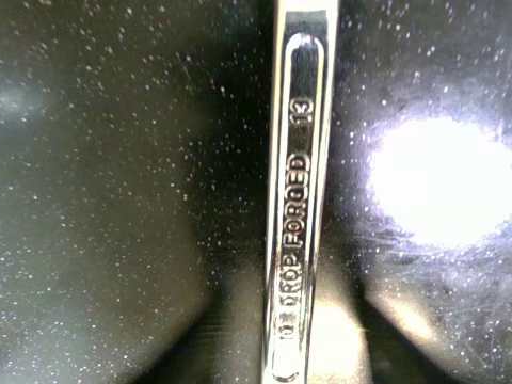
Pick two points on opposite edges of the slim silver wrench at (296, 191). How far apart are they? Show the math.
True span: about 1.3 cm
Endpoints: (269, 190), (322, 193)
Span in pixels = sqrt((322 - 269)^2 + (193 - 190)^2) = 53 px
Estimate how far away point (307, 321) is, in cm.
9.4
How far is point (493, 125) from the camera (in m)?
0.079
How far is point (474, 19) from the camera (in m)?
0.070
